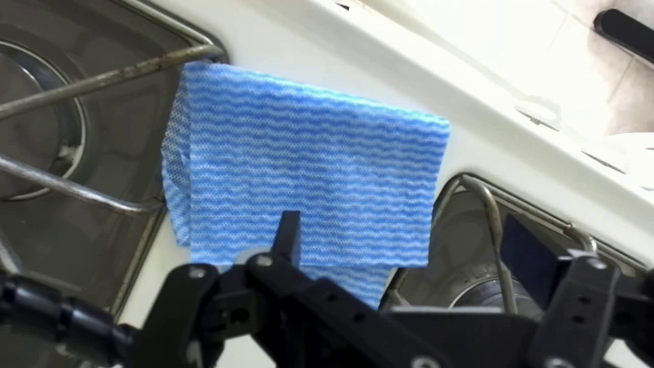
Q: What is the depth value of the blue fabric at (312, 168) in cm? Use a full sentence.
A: The distance from the camera to the blue fabric at (312, 168) comes out to 24.8 centimetres.
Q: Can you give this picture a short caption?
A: A folded blue and white cloth lies on a stovetop beneath a gripper.
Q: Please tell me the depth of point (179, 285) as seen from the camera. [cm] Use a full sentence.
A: Point (179, 285) sits 10.1 centimetres from the camera.
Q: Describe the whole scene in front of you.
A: My camera looks down at a white stovetop with metal grates over dark burner areas on both sides. A folded cloth with wavy blue and white stripes lies between them, partly over the edges of the burner areas. Black gripper parts show along the bottom of the view, and a pale tiled surface is visible at the upper right.
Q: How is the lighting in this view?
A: It is bright overall, with the upper right area looking washed out.
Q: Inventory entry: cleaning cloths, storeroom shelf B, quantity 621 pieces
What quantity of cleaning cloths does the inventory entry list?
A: 621 pieces
